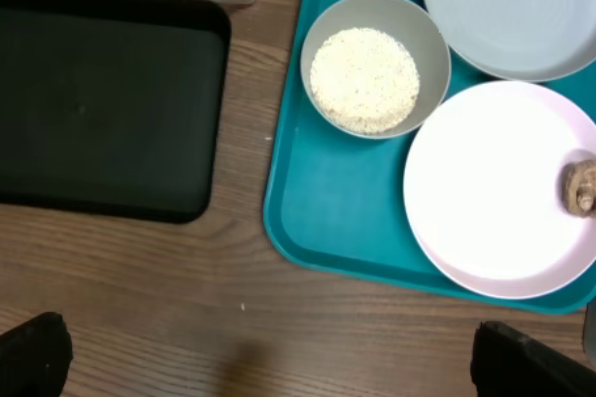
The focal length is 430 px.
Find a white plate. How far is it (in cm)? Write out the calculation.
Position in the image: (502, 239)
Edges: (510, 81), (510, 298)
Size in pixels = 298 - 81 = 217 px
Actual size ≈ 18.6 cm
Depth = focal length × actual size / size in pixels = 430 × 18.6 / 217 = 36.9 cm
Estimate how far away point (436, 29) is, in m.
0.34
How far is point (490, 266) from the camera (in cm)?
37.4
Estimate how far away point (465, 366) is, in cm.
37.4
